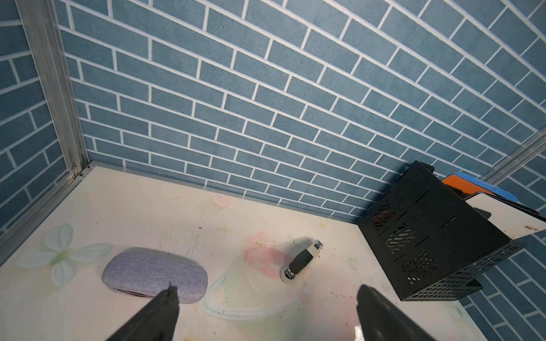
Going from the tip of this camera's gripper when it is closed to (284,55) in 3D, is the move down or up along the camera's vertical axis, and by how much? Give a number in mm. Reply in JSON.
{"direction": "up", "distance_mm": 292}

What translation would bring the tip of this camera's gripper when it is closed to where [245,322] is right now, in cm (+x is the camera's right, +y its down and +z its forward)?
(-3.8, 18.7, 25.3)

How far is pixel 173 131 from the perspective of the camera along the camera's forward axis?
46.4 cm

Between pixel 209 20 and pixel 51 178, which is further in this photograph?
pixel 51 178

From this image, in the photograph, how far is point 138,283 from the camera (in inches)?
12.02

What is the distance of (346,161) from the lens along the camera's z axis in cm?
55.6

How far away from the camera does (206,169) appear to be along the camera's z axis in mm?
534

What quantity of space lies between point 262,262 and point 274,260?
3.4 centimetres

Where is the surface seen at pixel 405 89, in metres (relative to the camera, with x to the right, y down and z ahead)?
(0.324, -0.205, 0.447)

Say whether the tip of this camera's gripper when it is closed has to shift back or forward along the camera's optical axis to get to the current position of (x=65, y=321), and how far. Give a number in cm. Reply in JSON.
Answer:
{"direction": "forward", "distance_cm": 16.9}

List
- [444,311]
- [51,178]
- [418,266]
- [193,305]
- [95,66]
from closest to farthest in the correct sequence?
1. [193,305]
2. [95,66]
3. [51,178]
4. [418,266]
5. [444,311]

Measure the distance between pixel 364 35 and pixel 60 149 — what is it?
2.200ft

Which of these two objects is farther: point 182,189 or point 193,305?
point 182,189

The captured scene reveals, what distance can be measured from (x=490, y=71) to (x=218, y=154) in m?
0.660

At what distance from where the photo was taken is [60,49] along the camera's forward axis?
35.3 cm

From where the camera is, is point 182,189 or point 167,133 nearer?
point 167,133

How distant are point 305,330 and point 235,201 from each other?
0.329 meters

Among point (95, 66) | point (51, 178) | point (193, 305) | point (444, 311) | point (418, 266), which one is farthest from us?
point (444, 311)

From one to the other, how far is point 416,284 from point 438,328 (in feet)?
0.526

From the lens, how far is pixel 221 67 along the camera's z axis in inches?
15.42

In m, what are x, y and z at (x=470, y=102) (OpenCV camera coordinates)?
(0.509, -0.188, 0.478)

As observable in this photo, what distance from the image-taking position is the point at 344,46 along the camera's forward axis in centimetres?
38.6

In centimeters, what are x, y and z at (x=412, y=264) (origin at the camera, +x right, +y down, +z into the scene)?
(38.3, 20.2, 50.1)

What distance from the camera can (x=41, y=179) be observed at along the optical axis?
0.397 metres

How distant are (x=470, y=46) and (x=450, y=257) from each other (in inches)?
16.84

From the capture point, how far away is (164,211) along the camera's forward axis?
1.456 ft

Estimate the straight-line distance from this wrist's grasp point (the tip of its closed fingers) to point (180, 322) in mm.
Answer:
305
